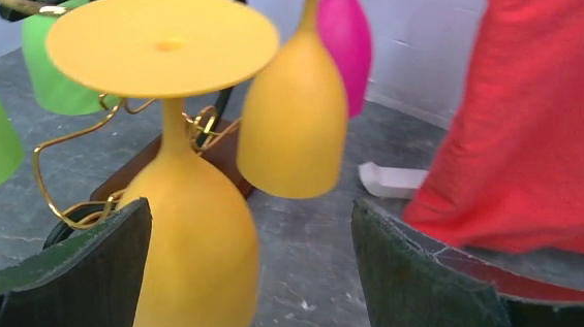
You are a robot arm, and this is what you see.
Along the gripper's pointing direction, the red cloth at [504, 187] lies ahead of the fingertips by 0.111 m.
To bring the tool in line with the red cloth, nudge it right.
